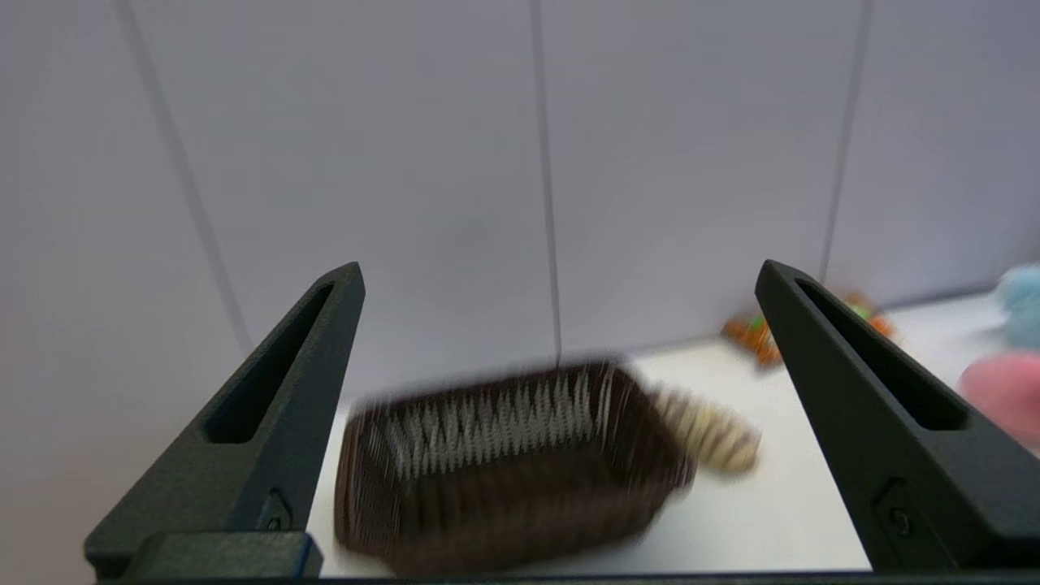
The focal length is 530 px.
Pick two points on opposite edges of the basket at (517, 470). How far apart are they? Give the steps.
Actual size ≈ 29.4 cm
Opposite edges: (336, 507), (671, 438)
Size in the image = √((671 − 336)² + (507 − 438)²) = 342 px
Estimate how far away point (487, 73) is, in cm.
56.9
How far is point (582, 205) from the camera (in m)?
0.658
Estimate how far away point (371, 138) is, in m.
0.574
